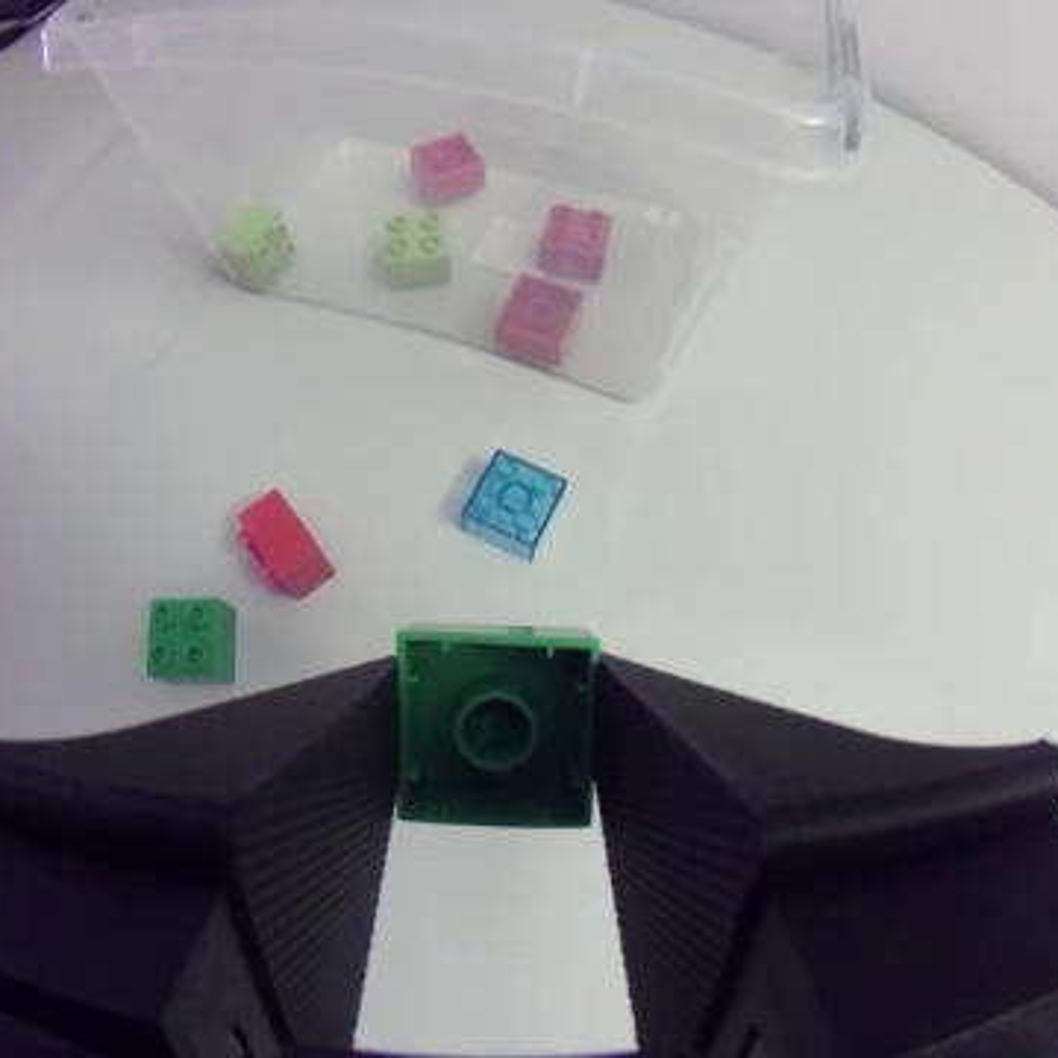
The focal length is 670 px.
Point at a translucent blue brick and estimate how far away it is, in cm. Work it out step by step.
Pixel: (515, 498)
Edge pixels: (494, 542), (530, 464)
Span in the image = √((530 - 494)² + (542 - 464)²) = 86 px
True span ≈ 3.4 cm
Depth = focal length · true span / span in the image = 670 · 3.4 / 86 = 26.5 cm
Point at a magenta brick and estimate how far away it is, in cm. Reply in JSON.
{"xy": [574, 245], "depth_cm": 21.1}
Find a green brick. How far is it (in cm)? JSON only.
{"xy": [495, 680], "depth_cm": 9.8}
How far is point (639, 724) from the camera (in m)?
0.075
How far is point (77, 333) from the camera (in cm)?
31.5
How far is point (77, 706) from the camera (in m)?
0.238
